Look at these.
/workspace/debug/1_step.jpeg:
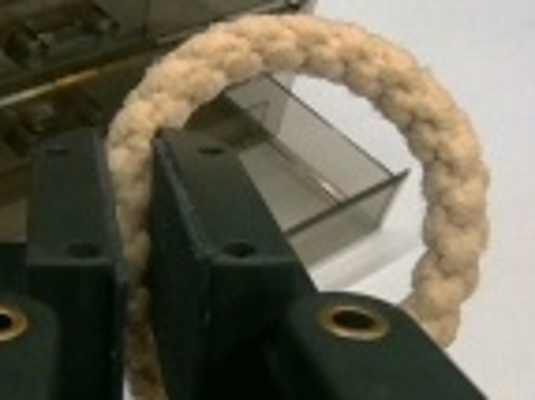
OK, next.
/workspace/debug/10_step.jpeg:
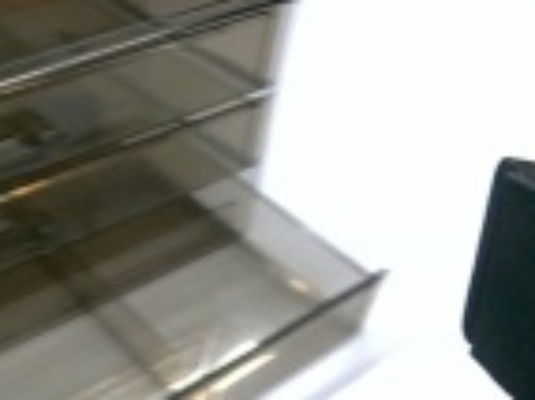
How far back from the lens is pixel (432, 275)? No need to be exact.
0.35 metres
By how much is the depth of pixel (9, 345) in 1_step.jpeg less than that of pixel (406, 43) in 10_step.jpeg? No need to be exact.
0.46 metres
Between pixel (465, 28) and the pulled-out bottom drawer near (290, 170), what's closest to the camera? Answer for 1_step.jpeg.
The pulled-out bottom drawer near (290, 170)
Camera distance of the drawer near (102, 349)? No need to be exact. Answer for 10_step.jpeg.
0.28 metres
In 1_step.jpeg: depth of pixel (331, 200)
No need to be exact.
0.34 metres
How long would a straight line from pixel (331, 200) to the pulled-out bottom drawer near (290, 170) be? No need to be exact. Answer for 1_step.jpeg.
0.02 metres
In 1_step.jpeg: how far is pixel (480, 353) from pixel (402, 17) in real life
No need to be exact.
0.23 metres
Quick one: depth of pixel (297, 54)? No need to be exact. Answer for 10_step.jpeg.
0.50 metres
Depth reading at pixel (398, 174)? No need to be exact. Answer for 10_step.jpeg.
0.41 metres
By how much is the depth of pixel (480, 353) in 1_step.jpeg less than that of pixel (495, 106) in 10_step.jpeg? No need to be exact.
0.18 metres
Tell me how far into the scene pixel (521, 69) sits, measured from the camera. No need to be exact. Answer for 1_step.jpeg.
0.45 metres
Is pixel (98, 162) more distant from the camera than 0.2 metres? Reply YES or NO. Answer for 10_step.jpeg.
YES
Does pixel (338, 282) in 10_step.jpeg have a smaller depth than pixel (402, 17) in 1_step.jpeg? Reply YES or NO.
YES
